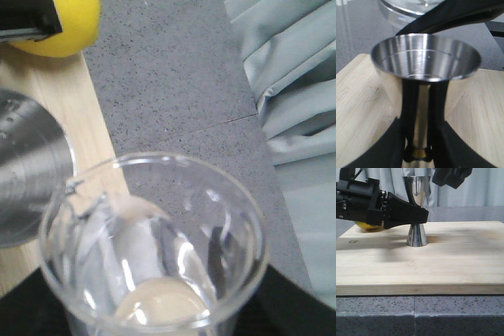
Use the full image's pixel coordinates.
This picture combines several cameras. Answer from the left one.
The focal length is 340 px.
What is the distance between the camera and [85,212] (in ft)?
0.308

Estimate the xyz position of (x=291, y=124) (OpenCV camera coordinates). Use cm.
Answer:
(17.7, -6.3, 50.5)

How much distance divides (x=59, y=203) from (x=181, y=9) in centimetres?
39.7

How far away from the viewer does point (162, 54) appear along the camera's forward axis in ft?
1.269

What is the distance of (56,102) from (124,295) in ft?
0.575

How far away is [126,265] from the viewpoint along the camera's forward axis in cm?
10.7

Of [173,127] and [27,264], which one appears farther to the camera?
[173,127]

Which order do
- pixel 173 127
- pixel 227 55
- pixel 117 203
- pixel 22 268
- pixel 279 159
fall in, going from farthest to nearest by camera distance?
1. pixel 279 159
2. pixel 227 55
3. pixel 173 127
4. pixel 22 268
5. pixel 117 203

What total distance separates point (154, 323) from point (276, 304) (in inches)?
1.93

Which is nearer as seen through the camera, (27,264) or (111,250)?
(111,250)

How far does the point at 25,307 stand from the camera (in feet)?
0.232

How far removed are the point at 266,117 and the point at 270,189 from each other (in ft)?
0.373

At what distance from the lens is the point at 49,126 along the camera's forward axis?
108 mm

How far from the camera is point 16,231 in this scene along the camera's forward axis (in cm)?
10.1

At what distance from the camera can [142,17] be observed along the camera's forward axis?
0.372 metres

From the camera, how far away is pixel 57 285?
3.11 inches

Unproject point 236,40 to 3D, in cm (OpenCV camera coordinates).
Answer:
(10.5, -19.6, 52.9)
